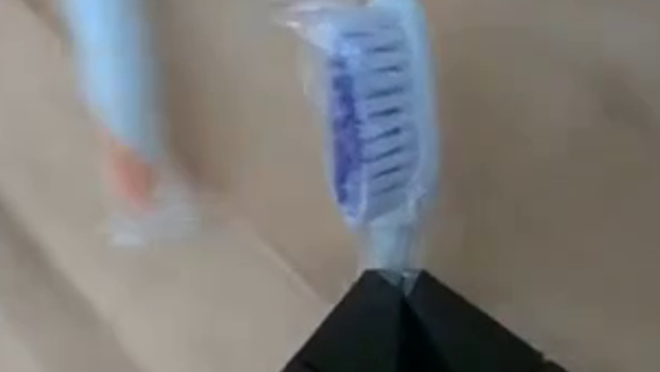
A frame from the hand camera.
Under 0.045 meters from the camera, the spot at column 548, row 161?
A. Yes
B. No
B.

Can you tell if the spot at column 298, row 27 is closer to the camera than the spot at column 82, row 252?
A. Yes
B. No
A.

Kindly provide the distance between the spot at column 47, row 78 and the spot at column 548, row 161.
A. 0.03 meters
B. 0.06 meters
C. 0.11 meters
C.

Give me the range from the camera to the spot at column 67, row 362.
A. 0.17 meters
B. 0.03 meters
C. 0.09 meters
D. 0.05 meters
A.

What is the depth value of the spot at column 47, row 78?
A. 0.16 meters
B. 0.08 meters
A.

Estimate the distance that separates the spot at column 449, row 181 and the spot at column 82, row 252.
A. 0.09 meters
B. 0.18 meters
A.

